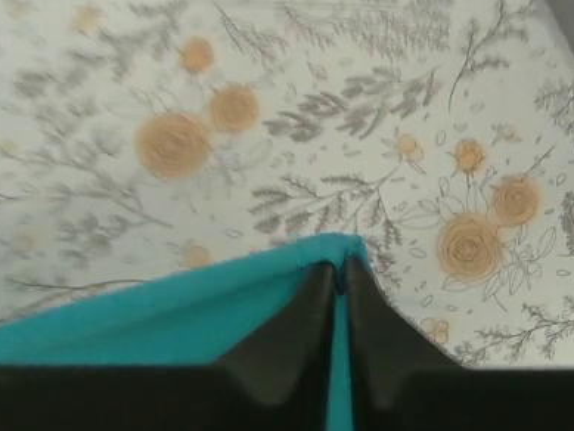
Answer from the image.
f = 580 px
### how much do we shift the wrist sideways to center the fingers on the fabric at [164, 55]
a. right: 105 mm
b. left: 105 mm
b

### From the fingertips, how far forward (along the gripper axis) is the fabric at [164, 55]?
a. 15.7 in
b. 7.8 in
b

